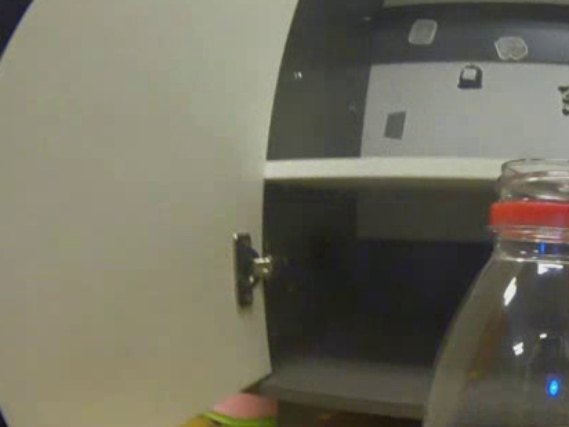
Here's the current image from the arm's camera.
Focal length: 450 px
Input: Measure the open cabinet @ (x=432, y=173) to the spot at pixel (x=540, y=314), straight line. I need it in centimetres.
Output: 24.9
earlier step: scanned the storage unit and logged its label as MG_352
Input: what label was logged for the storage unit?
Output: the label logged was MG_352.
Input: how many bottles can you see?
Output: there's one bottle, at the right side of the photo.
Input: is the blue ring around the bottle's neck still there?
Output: there is a ring around the neck, but it's red rather than blue.
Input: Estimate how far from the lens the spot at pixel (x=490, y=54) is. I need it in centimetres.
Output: 55.0
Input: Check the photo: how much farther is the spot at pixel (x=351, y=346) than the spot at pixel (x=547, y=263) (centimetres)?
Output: 36.5
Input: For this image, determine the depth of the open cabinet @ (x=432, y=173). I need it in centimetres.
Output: 31.4
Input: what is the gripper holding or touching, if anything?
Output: can't tell, no gripper fingers are in view
